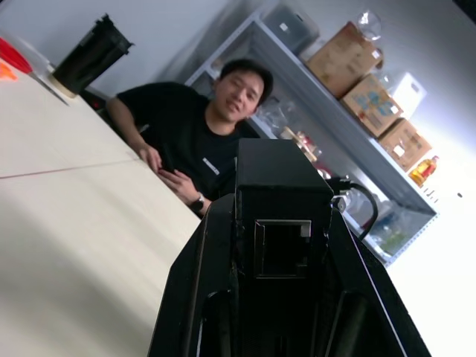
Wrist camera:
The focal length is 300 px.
- the box at x=369, y=102 measured width: 0.8 ft
- viewer distance to the box at x=369, y=102: 4.5 ft
